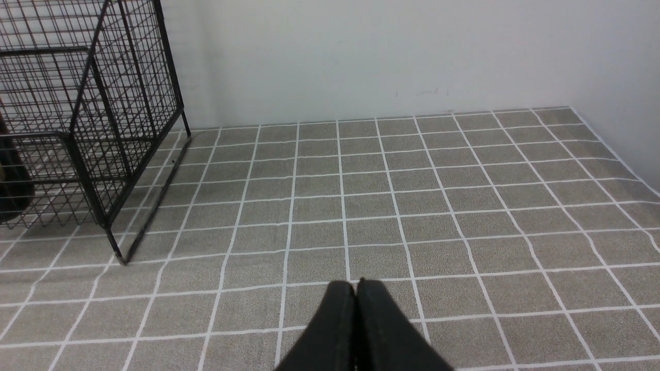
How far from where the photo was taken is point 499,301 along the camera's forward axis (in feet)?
1.230

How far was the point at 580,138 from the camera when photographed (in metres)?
0.589

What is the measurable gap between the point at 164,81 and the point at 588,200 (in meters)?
0.501

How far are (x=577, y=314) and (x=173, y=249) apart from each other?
0.354 metres

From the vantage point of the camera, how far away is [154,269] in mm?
424

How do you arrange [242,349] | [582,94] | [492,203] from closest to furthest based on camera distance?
1. [242,349]
2. [492,203]
3. [582,94]

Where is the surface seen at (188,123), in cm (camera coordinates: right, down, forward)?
(-20.8, -9.7, 64.5)

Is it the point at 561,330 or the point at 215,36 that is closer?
the point at 561,330

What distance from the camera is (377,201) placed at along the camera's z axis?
498mm

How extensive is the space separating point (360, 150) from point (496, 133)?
17.9cm

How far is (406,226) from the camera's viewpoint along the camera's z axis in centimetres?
45.9

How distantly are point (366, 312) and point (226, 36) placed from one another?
1.783ft

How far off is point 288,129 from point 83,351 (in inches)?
15.06

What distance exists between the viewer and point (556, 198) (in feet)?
1.602

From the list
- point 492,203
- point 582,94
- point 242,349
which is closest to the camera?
point 242,349

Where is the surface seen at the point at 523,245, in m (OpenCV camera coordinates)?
(0.168, 0.047, 0.430)

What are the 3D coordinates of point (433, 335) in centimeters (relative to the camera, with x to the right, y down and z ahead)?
(7.0, 10.6, 34.9)

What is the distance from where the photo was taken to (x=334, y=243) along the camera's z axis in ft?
1.454

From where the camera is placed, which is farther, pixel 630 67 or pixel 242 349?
pixel 630 67

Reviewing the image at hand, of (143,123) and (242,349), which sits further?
(143,123)

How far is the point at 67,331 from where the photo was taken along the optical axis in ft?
1.213

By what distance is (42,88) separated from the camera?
22.40 inches

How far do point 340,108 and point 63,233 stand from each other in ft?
1.181
